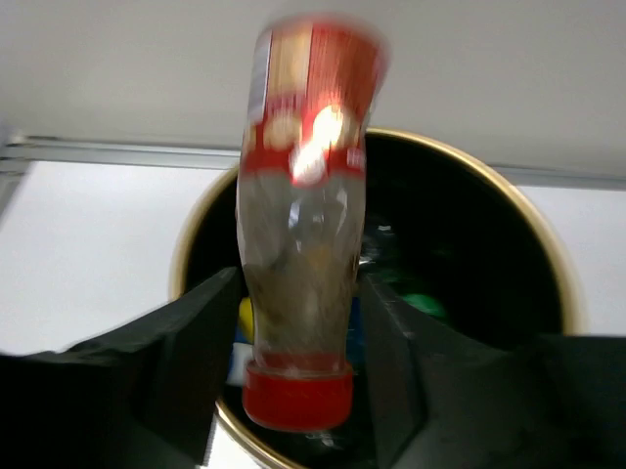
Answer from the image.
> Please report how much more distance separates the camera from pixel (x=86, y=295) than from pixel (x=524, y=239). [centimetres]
22.6 cm
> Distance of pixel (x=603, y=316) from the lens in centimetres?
48.8 cm
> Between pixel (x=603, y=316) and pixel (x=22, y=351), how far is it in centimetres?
70.3 cm
